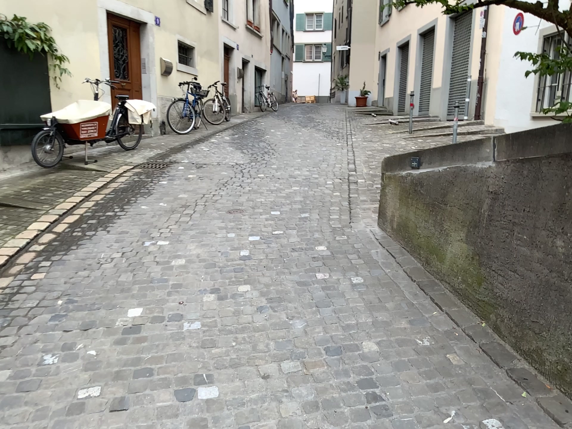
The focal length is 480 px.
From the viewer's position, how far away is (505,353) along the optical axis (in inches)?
95.8

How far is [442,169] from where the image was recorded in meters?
3.19

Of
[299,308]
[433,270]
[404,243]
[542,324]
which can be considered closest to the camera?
[542,324]

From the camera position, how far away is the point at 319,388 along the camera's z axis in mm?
2217

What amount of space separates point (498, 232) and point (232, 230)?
2337 mm

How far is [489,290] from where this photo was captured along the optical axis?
2672 millimetres

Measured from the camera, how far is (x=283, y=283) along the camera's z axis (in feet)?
10.7

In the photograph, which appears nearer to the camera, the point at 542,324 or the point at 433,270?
the point at 542,324

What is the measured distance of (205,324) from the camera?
2.78 meters

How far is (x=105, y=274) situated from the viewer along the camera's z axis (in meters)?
3.43

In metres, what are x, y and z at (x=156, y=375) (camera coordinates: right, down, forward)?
(-0.61, 0.78, 2.33)

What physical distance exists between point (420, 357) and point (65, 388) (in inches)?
68.6

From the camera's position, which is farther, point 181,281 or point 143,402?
point 181,281

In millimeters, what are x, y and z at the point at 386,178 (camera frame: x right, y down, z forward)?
(886, -302, 4004)

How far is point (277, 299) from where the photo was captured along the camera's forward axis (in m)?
3.05

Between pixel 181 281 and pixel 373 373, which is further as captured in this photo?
pixel 181 281

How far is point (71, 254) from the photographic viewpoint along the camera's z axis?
12.5 ft

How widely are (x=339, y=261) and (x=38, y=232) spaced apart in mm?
2670

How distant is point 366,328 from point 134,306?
4.71 ft

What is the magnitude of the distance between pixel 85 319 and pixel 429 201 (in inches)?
94.1

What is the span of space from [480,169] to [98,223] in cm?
338

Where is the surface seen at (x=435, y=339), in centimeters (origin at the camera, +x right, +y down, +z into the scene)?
(84, 68, 259)

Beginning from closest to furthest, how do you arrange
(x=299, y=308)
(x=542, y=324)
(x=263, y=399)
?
(x=263, y=399), (x=542, y=324), (x=299, y=308)
